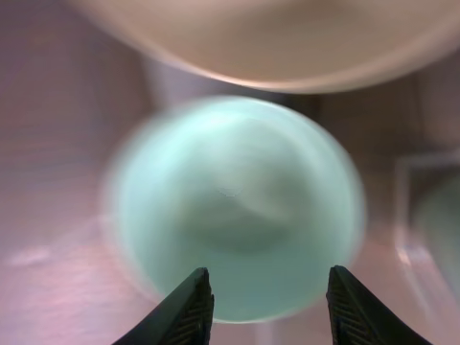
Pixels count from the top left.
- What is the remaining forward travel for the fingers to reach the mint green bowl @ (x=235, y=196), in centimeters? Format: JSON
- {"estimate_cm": 12.0}
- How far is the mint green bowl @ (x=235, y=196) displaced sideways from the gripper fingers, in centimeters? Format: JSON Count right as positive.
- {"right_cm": -2.6}
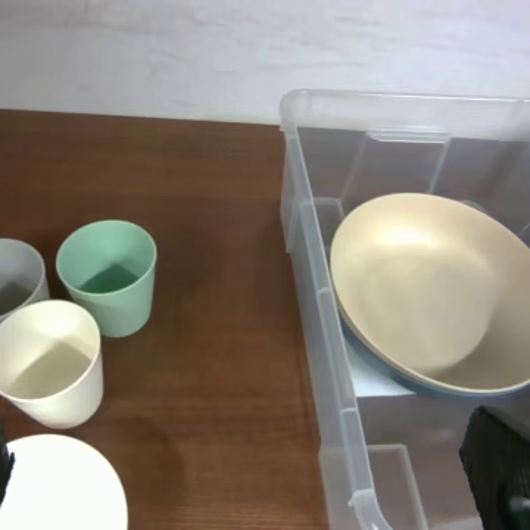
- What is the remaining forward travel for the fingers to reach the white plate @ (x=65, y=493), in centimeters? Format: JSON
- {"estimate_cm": 15.6}
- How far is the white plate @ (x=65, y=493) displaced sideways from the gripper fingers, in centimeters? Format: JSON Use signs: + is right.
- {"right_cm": -12.2}
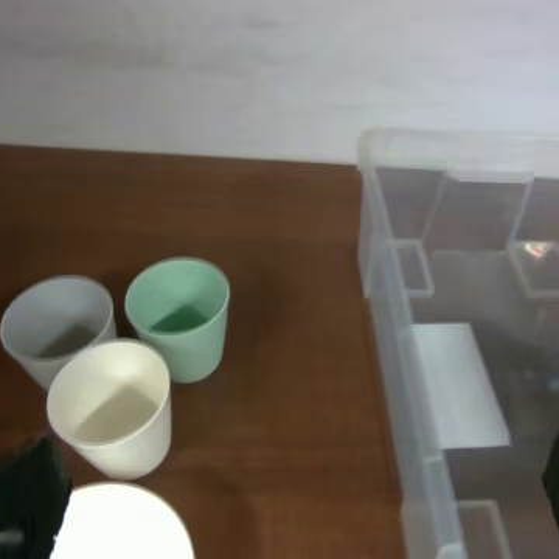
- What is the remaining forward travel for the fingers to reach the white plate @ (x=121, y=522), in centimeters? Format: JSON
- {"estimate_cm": 14.9}
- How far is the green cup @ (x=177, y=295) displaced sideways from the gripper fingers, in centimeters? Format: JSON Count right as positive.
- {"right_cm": -11.2}
